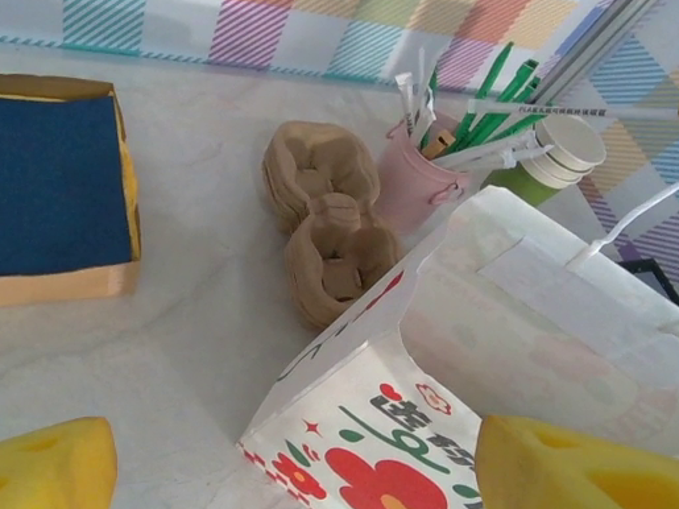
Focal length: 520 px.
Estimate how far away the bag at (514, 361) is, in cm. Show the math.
True size ≈ 28.6 cm
Opposite edges: (280, 482), (653, 290)
Size in the image = √((653 - 280)² + (482 - 290)²) = 420 px
Distance from the camera = focal length × true size / size in the image = 520 × 28.6 / 420 = 35.4 cm
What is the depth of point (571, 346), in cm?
32.2
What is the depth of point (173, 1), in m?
0.601
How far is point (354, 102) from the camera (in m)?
0.722
